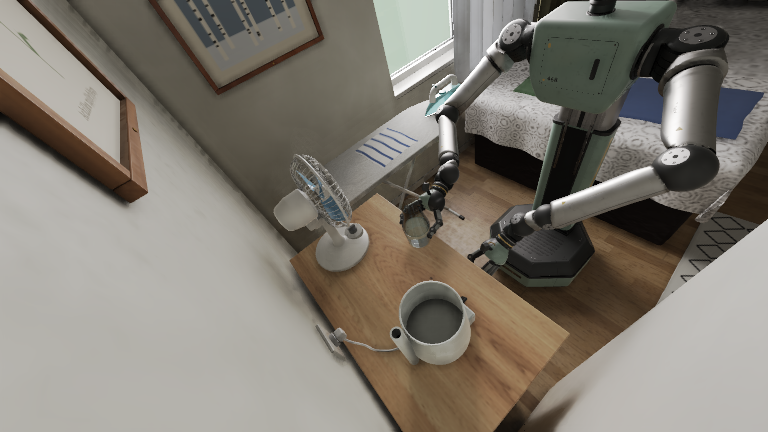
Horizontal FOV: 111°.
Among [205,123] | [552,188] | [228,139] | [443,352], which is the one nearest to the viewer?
[443,352]

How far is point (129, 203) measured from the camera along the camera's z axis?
0.931ft

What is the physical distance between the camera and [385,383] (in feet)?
2.274

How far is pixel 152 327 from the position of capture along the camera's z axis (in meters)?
0.188

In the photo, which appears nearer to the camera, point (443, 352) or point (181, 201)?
point (181, 201)

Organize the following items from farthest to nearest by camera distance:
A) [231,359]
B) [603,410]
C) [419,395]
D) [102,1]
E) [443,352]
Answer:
[102,1] → [419,395] → [443,352] → [603,410] → [231,359]

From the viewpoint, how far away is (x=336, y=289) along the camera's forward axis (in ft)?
2.972

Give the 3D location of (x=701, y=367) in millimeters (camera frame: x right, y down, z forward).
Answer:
(283, 135, 240)

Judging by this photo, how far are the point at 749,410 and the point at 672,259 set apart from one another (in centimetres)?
204.0

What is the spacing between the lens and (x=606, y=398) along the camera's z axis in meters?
0.420

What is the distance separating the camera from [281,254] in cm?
109.8

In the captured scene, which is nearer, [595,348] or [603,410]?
[603,410]

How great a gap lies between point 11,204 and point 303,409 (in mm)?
294

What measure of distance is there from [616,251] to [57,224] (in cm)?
225.1

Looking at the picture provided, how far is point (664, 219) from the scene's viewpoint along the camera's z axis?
149.2 centimetres

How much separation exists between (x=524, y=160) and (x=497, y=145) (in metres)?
0.235

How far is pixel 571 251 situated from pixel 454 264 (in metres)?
1.032

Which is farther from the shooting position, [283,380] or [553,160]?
[553,160]

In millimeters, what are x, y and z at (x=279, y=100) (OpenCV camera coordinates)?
(-541, -598, 1393)

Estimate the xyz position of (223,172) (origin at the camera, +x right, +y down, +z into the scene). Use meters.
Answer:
(-0.824, -0.223, 1.381)

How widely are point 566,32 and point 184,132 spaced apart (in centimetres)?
143.1

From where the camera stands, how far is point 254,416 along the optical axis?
217mm

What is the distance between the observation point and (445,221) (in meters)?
2.152
